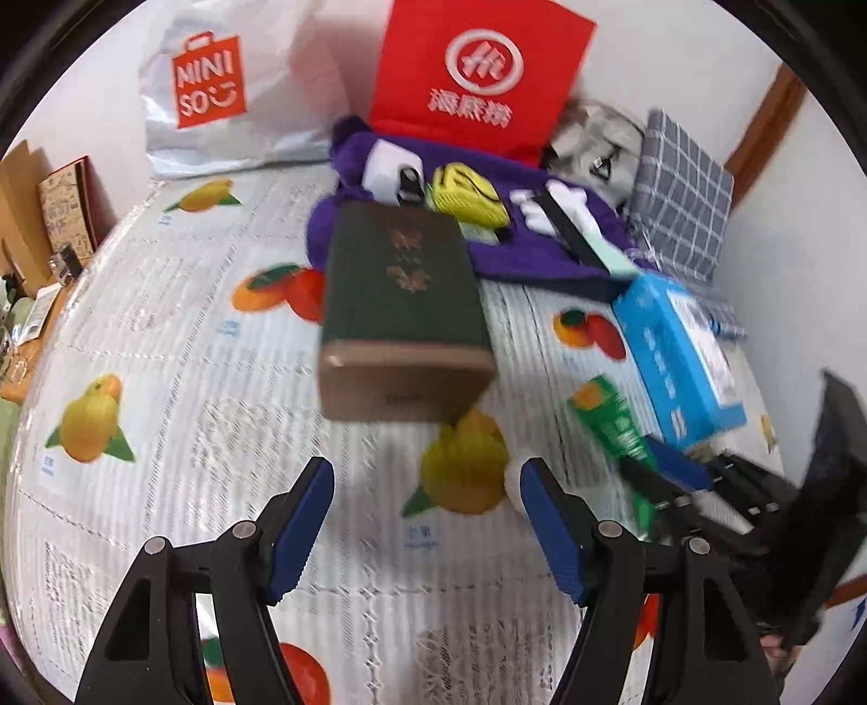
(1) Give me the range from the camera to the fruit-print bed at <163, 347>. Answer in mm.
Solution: It's about 169 mm away.
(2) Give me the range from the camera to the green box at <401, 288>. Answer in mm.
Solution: It's about 153 mm away.
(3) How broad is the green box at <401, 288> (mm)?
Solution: It's about 75 mm across.
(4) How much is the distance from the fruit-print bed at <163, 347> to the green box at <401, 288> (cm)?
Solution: Around 16.6 cm, point to point.
